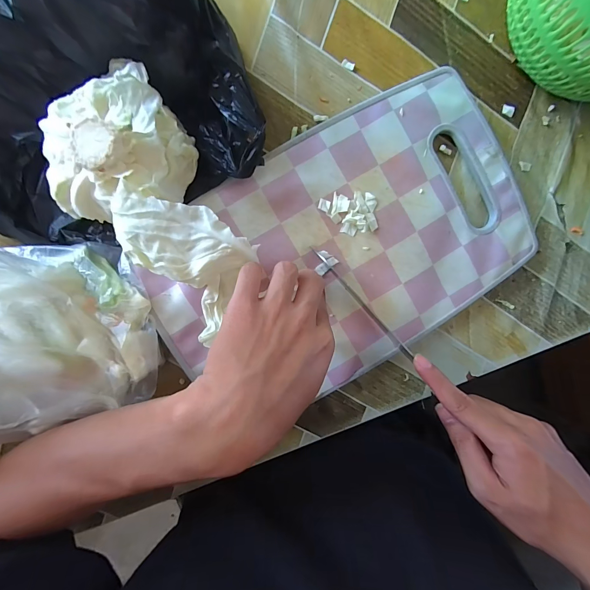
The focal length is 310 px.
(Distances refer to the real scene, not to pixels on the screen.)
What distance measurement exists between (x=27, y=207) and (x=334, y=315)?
0.282 metres

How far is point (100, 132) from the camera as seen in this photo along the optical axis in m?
0.212

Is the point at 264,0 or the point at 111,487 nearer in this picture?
the point at 111,487

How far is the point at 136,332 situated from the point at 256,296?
0.119 m

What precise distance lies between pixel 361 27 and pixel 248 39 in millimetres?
106

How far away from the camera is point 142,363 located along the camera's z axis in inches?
10.04

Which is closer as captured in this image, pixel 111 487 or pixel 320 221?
pixel 111 487

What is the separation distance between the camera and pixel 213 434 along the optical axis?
0.524 ft

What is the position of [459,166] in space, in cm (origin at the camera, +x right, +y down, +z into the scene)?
(16.5, -12.9, 31.2)

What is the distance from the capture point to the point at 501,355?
1.098 ft

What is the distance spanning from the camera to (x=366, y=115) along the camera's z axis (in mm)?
288

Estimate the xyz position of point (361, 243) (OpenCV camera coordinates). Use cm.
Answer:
(6.3, -4.9, 29.5)

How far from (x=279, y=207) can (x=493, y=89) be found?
0.812 ft

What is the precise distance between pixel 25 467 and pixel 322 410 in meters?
0.235

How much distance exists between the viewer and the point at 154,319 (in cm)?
27.2

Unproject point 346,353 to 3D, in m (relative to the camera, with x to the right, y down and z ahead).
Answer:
(0.049, 0.056, 0.301)

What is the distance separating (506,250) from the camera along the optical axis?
12.09 inches

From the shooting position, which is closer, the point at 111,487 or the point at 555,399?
the point at 111,487

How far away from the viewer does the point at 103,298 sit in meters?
0.256

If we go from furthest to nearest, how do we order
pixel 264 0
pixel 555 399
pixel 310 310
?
1. pixel 555 399
2. pixel 264 0
3. pixel 310 310

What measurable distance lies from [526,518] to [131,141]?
1.249 feet

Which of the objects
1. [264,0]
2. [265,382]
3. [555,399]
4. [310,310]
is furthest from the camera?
[555,399]

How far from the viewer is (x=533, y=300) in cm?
33.4
